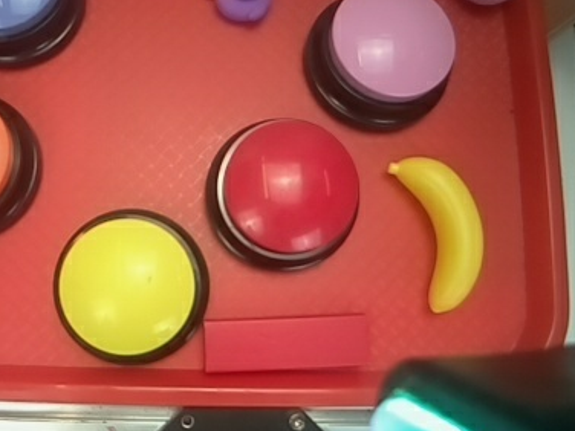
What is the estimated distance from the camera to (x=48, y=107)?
0.285m

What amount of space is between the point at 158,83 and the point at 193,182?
65 mm

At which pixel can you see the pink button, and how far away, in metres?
(390,38), 0.295 metres

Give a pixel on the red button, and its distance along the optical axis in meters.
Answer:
[288, 188], 0.272 meters

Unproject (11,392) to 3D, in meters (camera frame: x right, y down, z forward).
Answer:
(-0.147, 0.095, 0.244)

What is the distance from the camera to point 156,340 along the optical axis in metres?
0.247

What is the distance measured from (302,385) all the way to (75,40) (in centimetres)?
24.4

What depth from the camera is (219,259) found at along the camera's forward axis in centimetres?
28.9

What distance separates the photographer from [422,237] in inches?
12.47

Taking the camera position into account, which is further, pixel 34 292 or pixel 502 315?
pixel 502 315

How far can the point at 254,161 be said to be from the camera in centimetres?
27.2

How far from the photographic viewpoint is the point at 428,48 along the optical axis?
0.299 metres

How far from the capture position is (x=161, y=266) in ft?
0.816

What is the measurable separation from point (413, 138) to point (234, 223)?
128 mm

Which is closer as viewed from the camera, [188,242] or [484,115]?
[188,242]

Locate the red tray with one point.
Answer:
(190,115)

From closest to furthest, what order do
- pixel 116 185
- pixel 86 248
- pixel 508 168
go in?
pixel 86 248 → pixel 116 185 → pixel 508 168

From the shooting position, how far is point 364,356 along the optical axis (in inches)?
11.28

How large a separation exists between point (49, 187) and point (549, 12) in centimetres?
32.5

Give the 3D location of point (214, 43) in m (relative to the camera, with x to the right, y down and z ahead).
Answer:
(-0.044, -0.106, 0.313)
